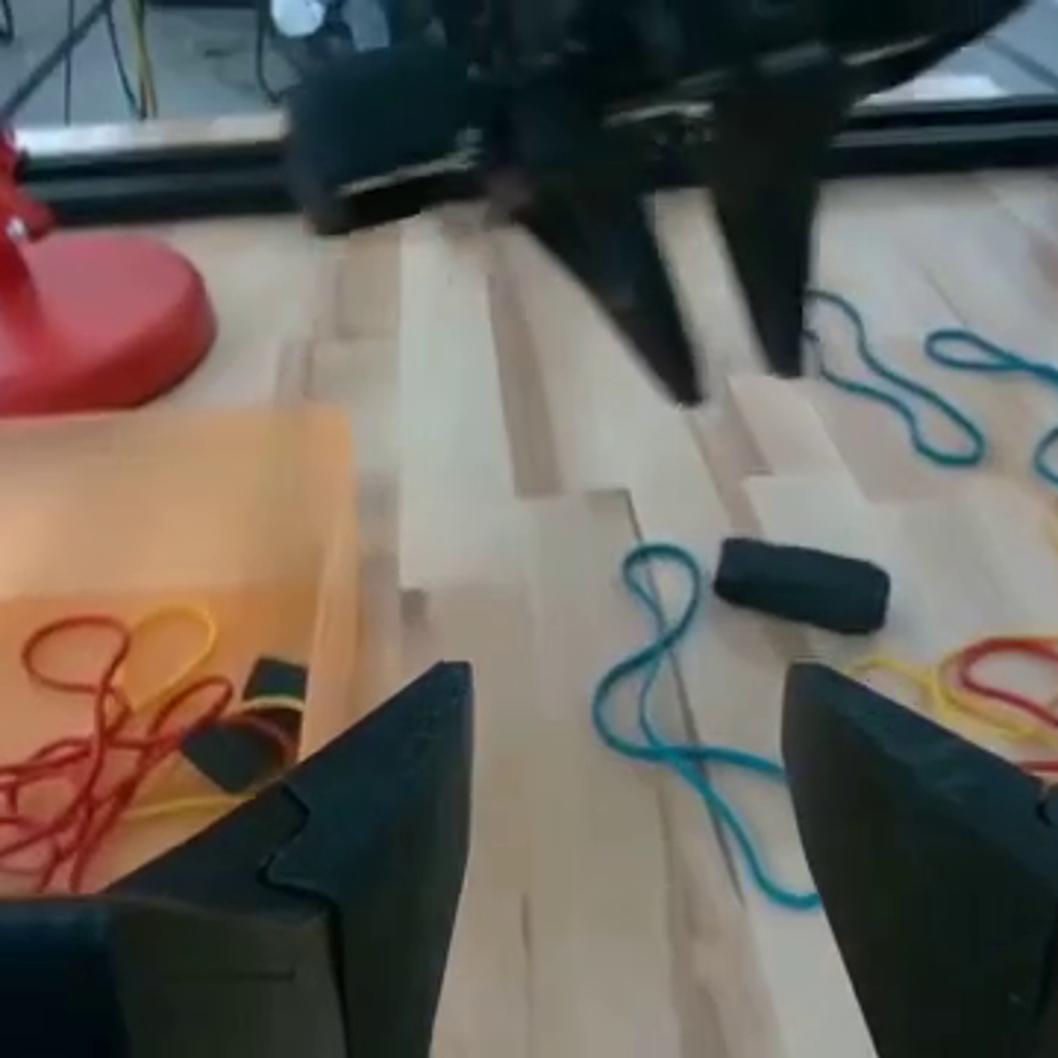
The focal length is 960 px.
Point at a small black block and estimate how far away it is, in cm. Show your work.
Location: (800, 589)
Edge pixels: (718, 568), (884, 603)
Size in the image = √((884 − 718)² + (603 − 568)²) = 170 px
Actual size ≈ 5.3 cm
Depth = focal length × actual size ÷ size in the image = 960 × 5.3 ÷ 170 = 29.9 cm
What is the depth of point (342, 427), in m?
0.295
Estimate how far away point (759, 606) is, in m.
0.313
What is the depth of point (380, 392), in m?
0.417
